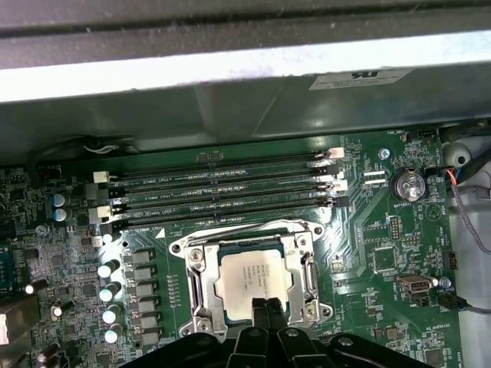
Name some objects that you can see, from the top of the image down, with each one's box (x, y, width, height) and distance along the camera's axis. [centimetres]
green motherboard: [0, 130, 463, 238], 17.6 cm
cylindrical capacitor: [51, 194, 19, 14], 18.4 cm
cylindrical capacitor: [53, 209, 19, 13], 18.4 cm
metal CPU socket bracket: [169, 219, 164, 118], 19.2 cm
cylindrical capacitor: [102, 234, 12, 11], 18.6 cm
cylindrical capacitor: [97, 259, 23, 19], 18.6 cm
cylindrical capacitor: [439, 277, 13, 12], 21.0 cm
cylindrical capacitor: [25, 279, 23, 16], 18.1 cm
cylindrical capacitor: [99, 282, 22, 20], 18.6 cm
black cable connector: [437, 294, 34, 17], 20.1 cm
cylindrical capacitor: [52, 301, 22, 16], 18.0 cm
cylindrical capacitor: [102, 304, 19, 20], 18.6 cm
cylindrical capacitor: [104, 324, 19, 19], 18.8 cm
cylindrical capacitor: [37, 343, 23, 20], 18.1 cm

